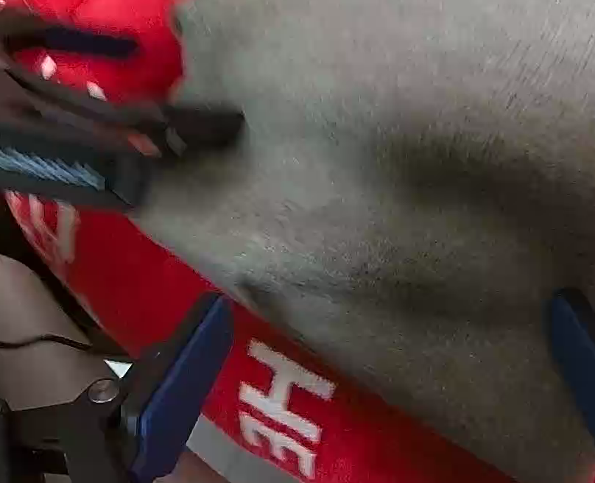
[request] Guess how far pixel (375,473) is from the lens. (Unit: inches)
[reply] Estimated at 6.1 in.
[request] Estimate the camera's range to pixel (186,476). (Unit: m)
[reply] Pixel (186,476) sits about 0.224 m away.
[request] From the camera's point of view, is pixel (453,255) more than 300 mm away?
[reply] no
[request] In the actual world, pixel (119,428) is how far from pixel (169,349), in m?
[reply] 0.023 m
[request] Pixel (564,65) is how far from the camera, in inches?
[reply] Depth: 3.9 in.
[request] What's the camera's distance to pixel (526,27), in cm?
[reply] I'd say 10.9 cm.
